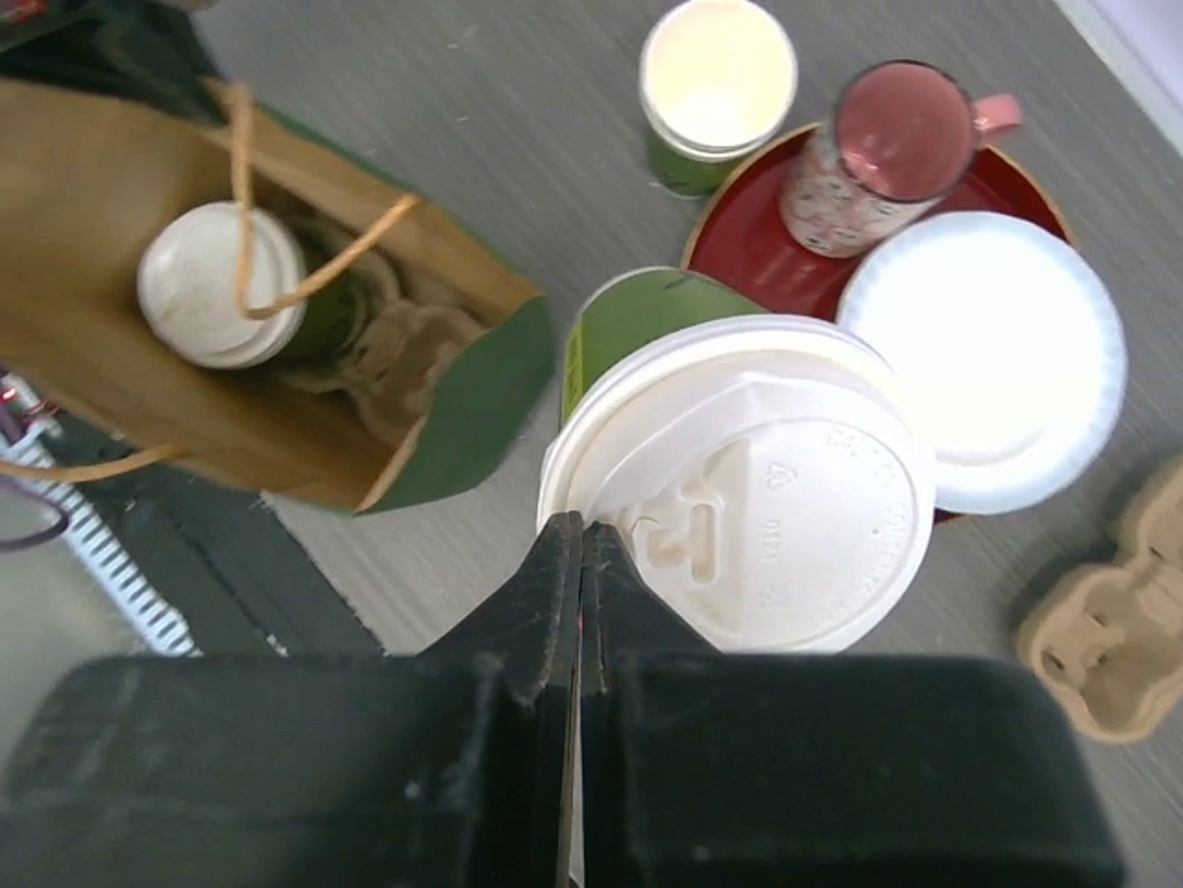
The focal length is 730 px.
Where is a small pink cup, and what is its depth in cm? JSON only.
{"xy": [897, 147], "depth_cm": 41.9}
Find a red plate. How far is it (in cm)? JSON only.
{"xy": [742, 245], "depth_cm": 53.3}
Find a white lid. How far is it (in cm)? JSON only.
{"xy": [991, 319], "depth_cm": 51.5}
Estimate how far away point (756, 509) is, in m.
0.145
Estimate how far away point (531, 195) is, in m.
0.535
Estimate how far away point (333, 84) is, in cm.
53.3
